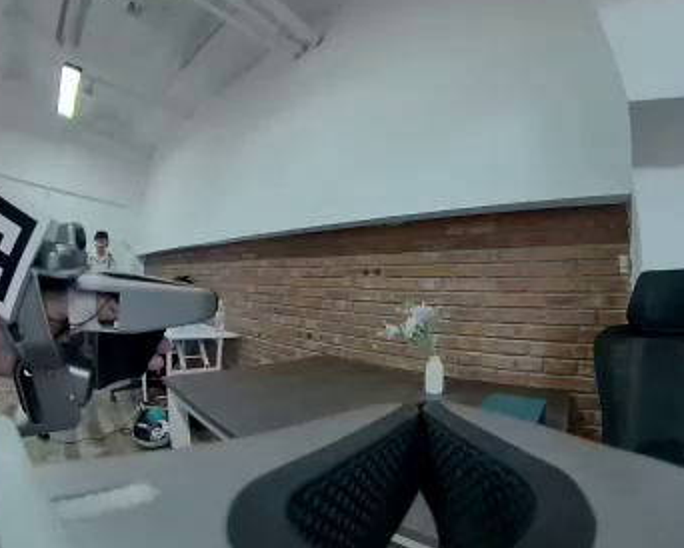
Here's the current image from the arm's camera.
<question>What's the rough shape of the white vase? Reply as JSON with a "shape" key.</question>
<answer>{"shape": "cylindrical"}</answer>
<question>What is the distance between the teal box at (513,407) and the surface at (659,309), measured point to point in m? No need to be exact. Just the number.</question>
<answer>0.4</answer>
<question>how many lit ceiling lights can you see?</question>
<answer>Just one.</answer>
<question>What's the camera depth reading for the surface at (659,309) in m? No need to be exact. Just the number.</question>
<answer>0.5</answer>
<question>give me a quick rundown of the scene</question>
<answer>It's an indoor workspace with dark-topped tables in front of a wall that's brick below and white above. Black gripper fingers are at the bottom of the view, with a grey robot arm on the left and a black chair on the right. A person is in the background on the left, and some flowers stand on the table.</answer>
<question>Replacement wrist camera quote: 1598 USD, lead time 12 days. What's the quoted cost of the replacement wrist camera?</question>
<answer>The replacement wrist camera is quoted at 1598 USD.</answer>
